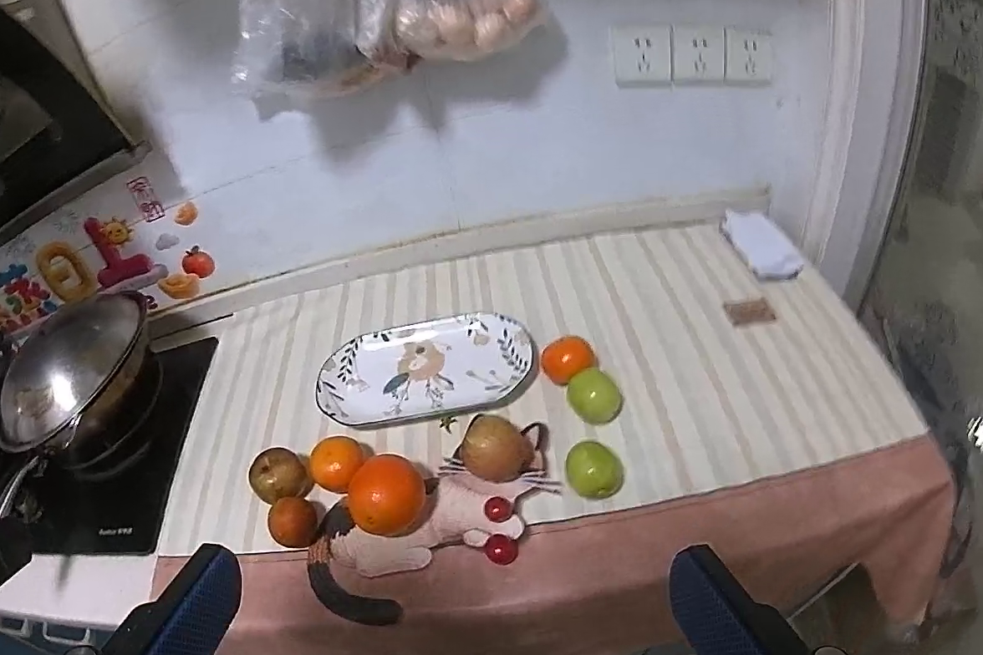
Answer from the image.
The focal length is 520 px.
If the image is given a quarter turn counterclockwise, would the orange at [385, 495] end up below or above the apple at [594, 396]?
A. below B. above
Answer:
A. below
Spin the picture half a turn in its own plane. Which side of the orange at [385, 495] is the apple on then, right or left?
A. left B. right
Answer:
A. left
